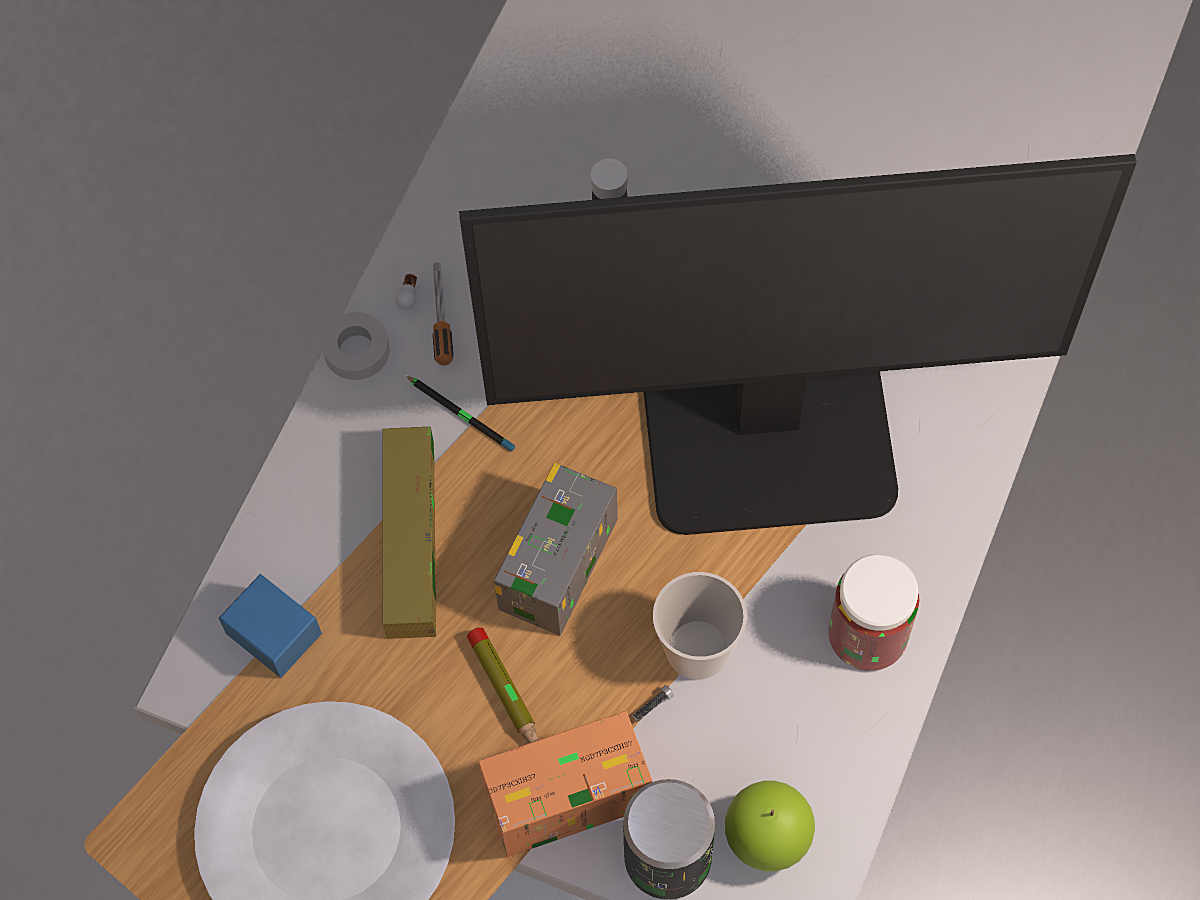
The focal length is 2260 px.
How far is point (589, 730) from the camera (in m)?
1.877
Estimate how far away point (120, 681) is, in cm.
269.6
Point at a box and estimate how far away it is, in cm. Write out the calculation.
Location: (556, 549)
Opposite edges: (521, 619), (591, 478)
Apparent size = √((591 − 521)² + (619 − 478)²) = 157 px
Actual size ≈ 13.9 cm
Distance = focal length × actual size / apparent size = 2260 × 13.9 / 157 = 200.1 cm
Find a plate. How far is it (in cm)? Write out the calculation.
Location: (325, 810)
Opposite edges: (200, 800), (452, 800)
Apparent size = 452 − 200 = 252 px
Actual size ≈ 21.5 cm
Distance = focal length × actual size / apparent size = 2260 × 21.5 / 252 = 192.8 cm
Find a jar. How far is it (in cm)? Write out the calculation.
Location: (873, 612)
Opposite edges: (834, 600), (912, 623)
Apparent size = √((912 − 834)² + (623 − 600)²) = 81 px
Actual size ≈ 6.9 cm
Distance = focal length × actual size / apparent size = 2260 × 6.9 / 81 = 192.5 cm
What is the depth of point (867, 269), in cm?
178.1
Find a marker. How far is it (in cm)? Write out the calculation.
Location: (502, 684)
Opposite edges: (473, 630), (533, 741)
Apparent size = √((533 − 473)² + (741 − 630)²) = 126 px
Actual size ≈ 11.3 cm
Distance = focal length × actual size / apparent size = 2260 × 11.3 / 126 = 202.7 cm
